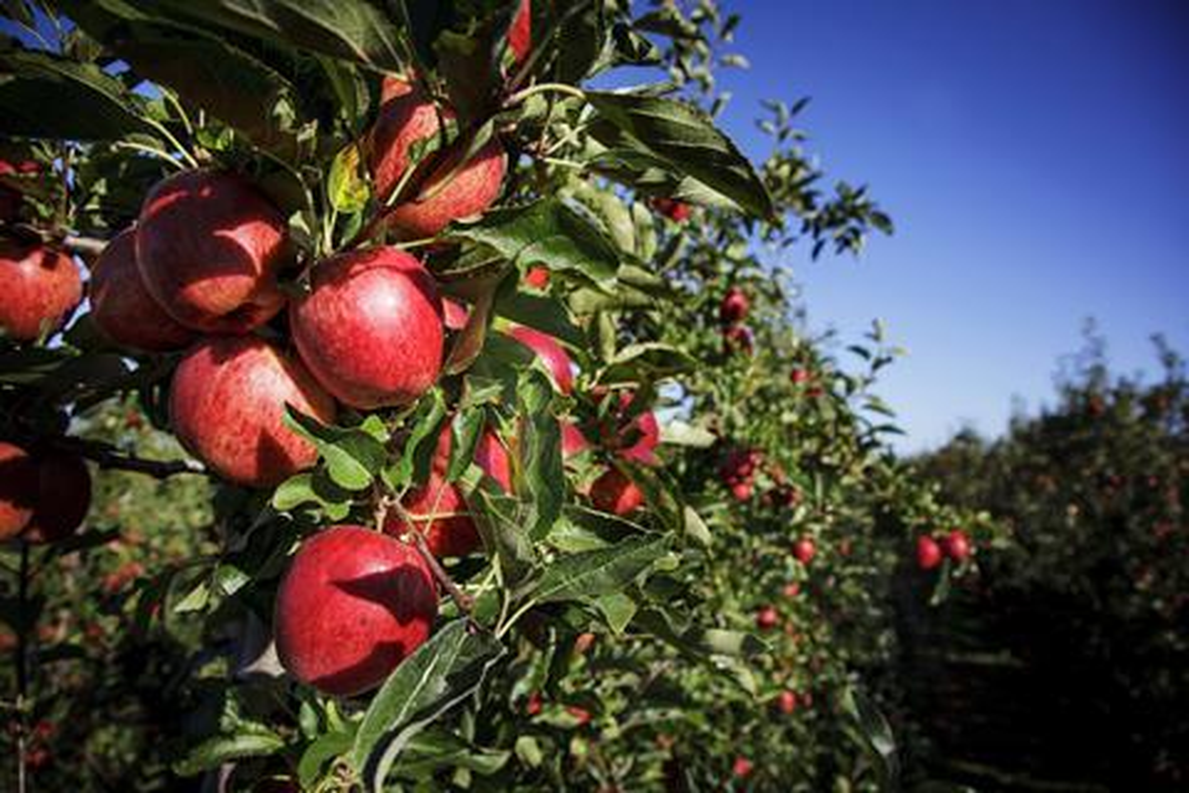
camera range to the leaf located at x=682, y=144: 0.375 m
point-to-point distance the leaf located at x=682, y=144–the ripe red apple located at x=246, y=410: 0.228 m
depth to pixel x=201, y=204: 0.385 m
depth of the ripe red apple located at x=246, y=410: 0.407 m
